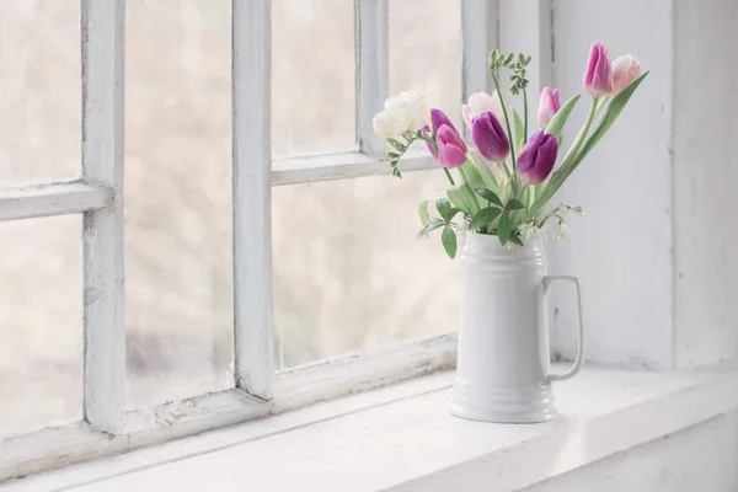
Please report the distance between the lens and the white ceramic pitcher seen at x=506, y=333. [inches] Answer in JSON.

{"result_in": 63.9}

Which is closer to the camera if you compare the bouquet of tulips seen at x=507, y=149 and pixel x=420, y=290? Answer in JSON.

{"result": "bouquet of tulips seen at x=507, y=149"}

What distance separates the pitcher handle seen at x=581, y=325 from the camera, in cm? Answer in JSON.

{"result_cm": 165.4}

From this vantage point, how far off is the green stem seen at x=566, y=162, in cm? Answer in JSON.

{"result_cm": 164.3}

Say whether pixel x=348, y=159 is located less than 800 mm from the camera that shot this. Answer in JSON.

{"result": false}

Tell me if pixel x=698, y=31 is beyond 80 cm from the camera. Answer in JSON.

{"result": true}

